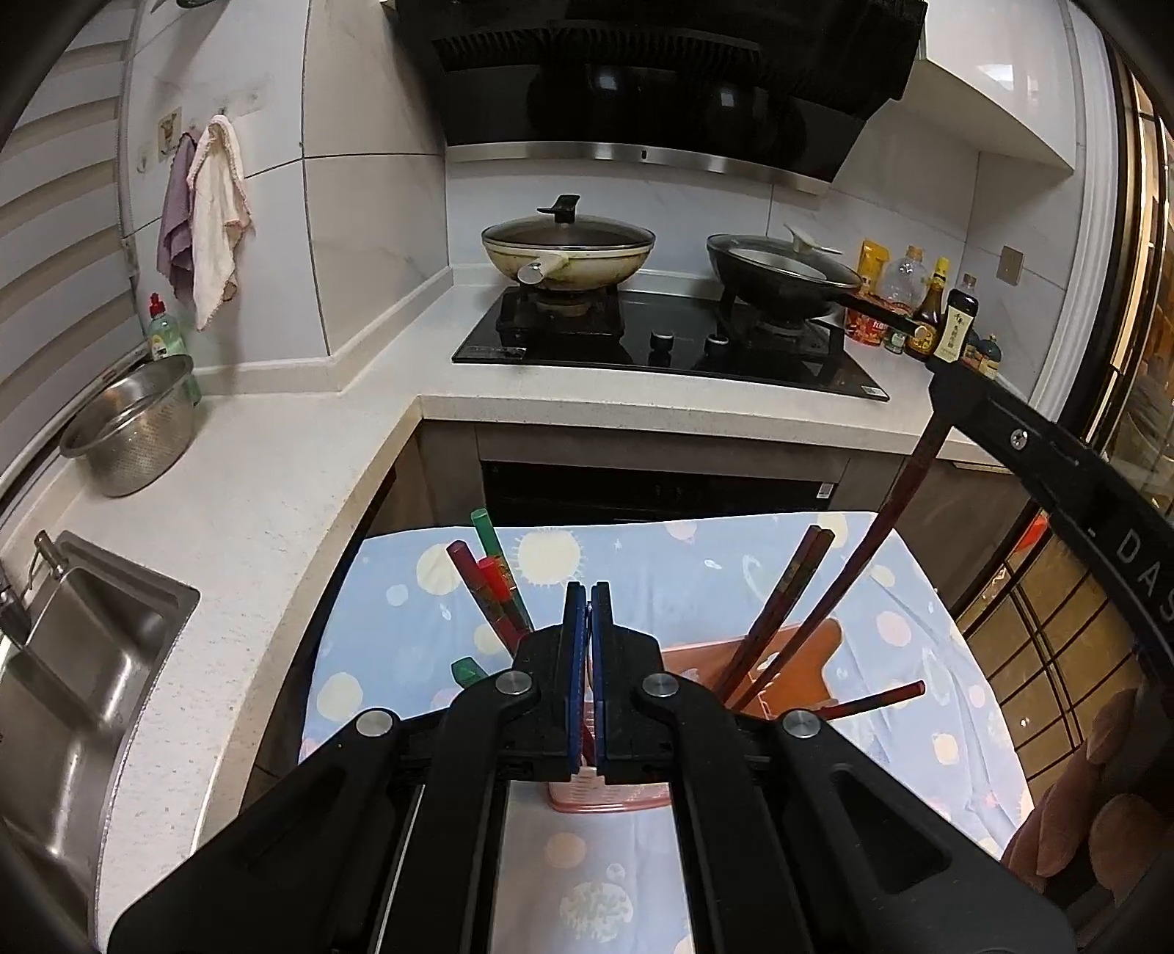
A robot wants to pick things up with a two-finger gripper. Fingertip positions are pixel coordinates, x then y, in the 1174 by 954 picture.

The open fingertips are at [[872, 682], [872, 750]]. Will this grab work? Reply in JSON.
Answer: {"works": true}

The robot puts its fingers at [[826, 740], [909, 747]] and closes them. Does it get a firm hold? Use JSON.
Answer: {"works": false, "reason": "slips"}

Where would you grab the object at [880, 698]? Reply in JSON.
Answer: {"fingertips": [[868, 741], [869, 689]]}

